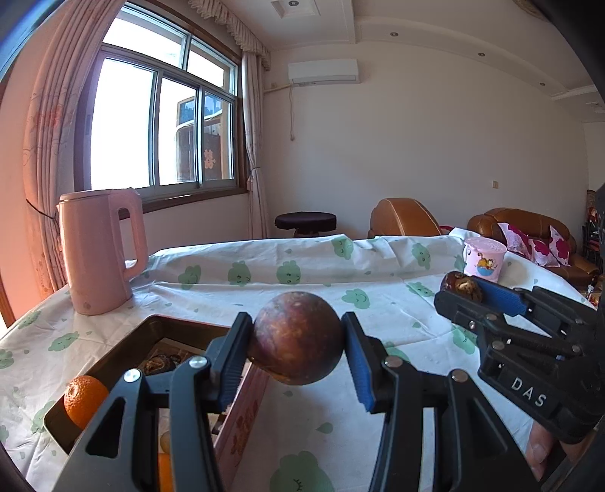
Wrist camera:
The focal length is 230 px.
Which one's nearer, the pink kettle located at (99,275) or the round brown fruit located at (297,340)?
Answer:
the round brown fruit
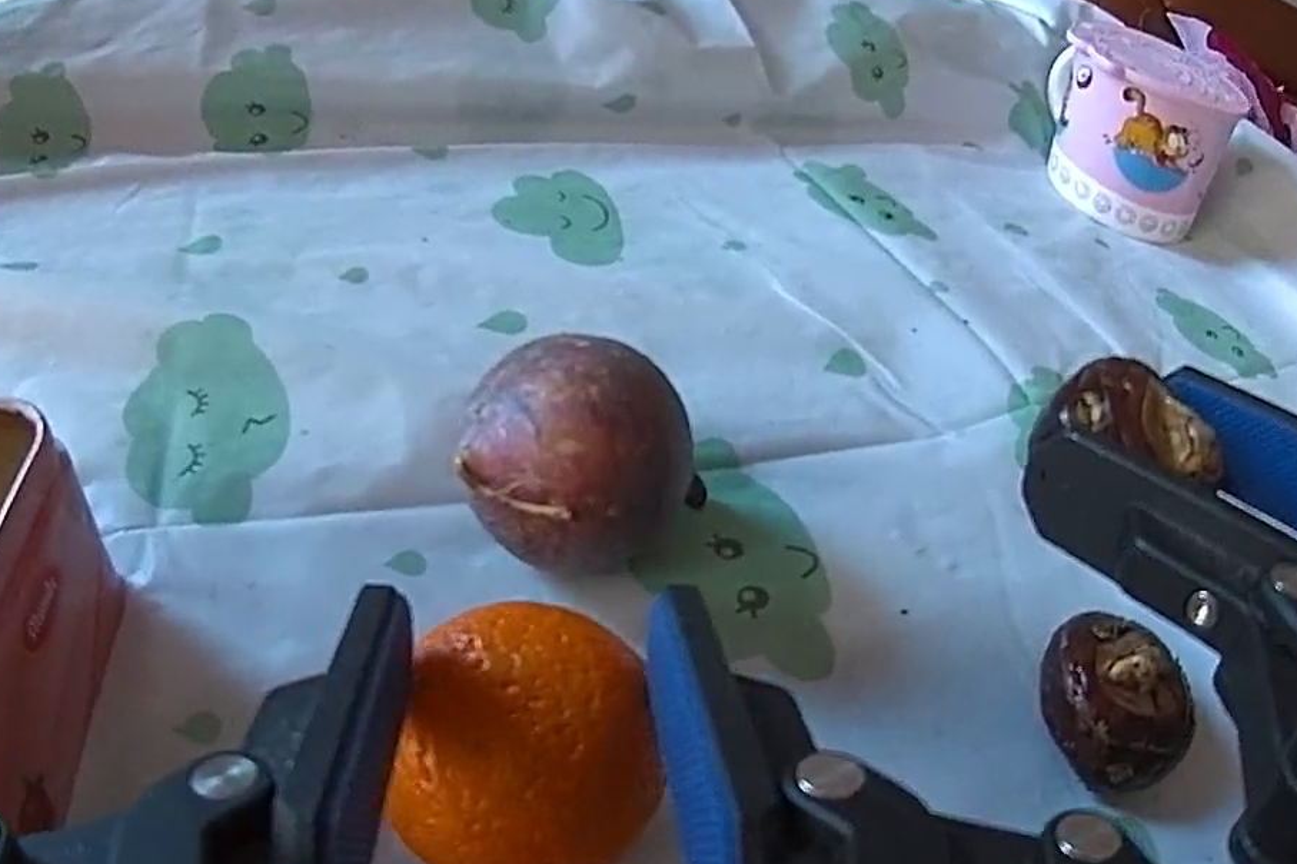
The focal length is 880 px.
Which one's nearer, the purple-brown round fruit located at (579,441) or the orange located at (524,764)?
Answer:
the orange
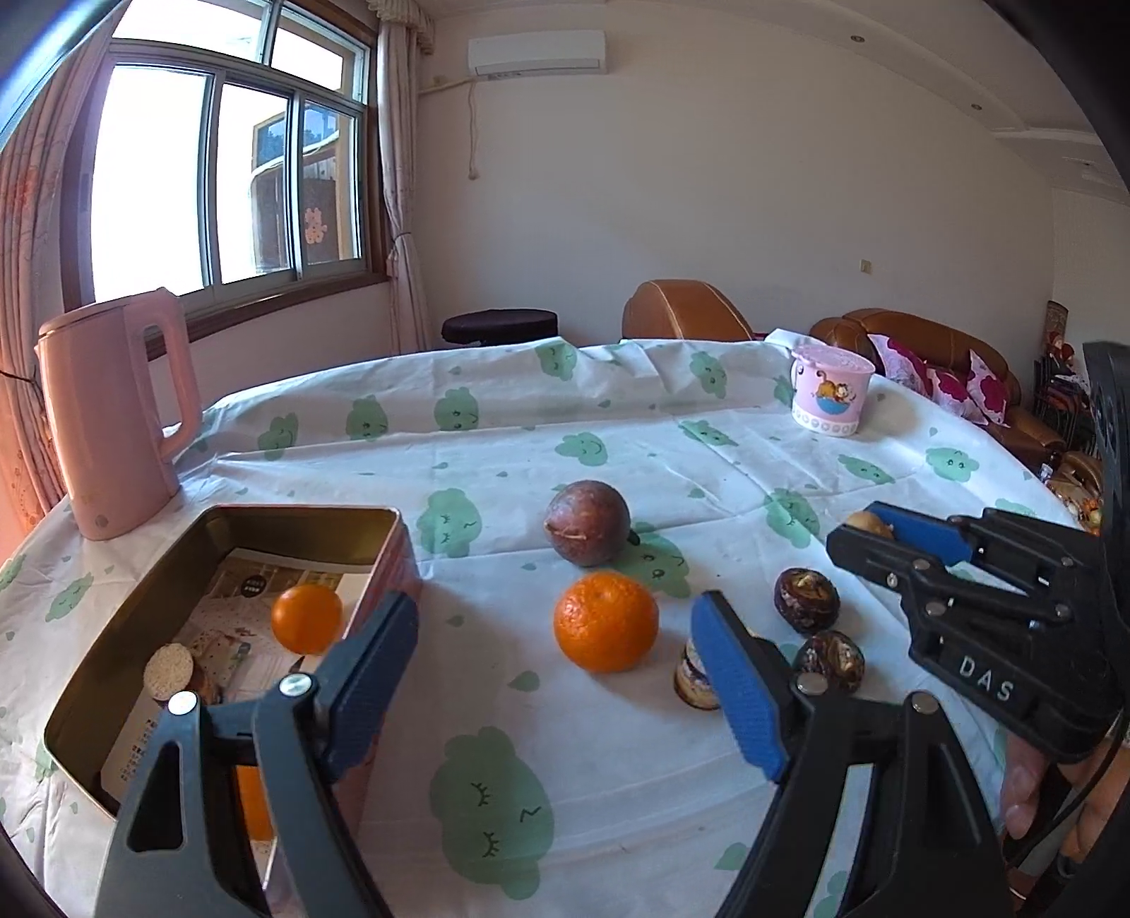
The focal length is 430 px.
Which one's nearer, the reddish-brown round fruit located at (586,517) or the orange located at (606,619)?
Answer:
the orange
